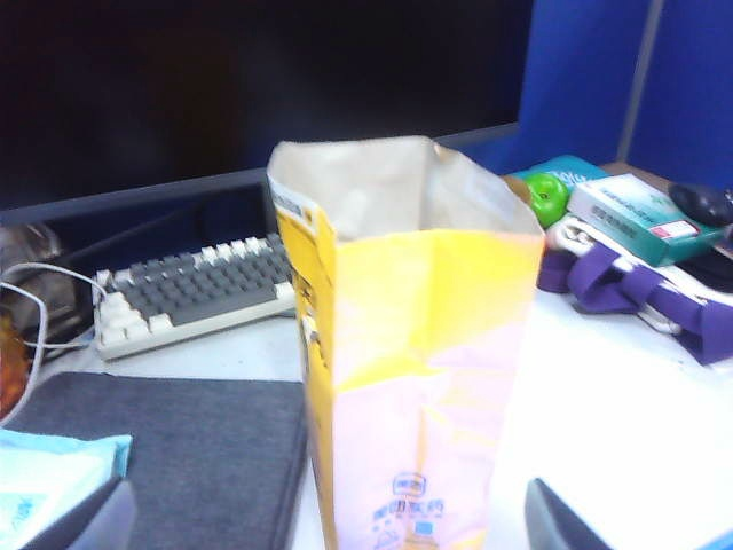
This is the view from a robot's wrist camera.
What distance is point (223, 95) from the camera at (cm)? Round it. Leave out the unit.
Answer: 53
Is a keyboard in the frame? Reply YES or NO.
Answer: YES.
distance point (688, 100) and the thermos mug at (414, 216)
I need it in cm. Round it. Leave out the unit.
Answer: Not in the image.
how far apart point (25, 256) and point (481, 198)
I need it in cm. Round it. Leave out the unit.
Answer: 50
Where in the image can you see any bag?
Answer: (424, 345)
